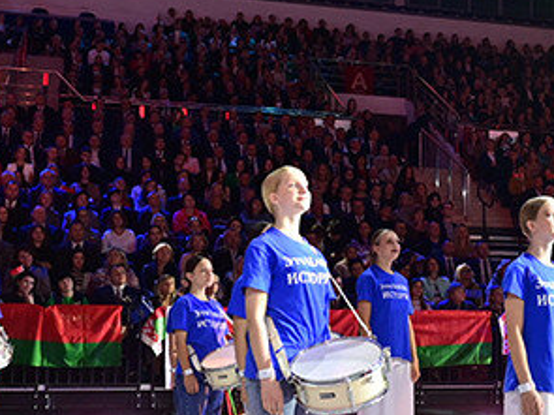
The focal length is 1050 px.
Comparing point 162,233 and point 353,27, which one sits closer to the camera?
point 162,233

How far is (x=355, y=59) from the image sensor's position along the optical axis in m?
25.3

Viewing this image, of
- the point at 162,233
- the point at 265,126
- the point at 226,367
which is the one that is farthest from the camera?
the point at 265,126

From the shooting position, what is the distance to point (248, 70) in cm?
2332

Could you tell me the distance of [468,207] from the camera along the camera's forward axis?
20.4 meters

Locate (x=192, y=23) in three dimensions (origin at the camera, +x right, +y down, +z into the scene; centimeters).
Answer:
(-184, -420, 2510)

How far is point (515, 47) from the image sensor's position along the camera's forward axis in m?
27.3

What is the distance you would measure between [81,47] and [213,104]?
4.81 m

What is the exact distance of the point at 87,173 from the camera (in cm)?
1763

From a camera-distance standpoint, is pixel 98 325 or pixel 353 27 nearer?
pixel 98 325

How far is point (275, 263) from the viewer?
5.03 metres

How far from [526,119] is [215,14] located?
8.66m

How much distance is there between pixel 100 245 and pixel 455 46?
1370cm

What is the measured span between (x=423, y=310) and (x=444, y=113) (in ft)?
32.0

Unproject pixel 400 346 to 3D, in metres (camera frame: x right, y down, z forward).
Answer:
(1.02, 1.14, 8.57)

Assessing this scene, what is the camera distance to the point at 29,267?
45.8 feet

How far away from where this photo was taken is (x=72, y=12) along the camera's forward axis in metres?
27.3

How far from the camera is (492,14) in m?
28.8

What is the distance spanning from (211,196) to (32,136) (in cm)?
350

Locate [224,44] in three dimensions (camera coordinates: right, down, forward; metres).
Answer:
(-1.08, -3.61, 24.13)

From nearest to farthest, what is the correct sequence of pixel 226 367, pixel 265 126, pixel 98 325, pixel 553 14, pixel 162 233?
pixel 226 367
pixel 98 325
pixel 162 233
pixel 265 126
pixel 553 14

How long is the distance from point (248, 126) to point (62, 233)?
16.1 ft

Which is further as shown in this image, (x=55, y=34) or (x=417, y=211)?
(x=55, y=34)
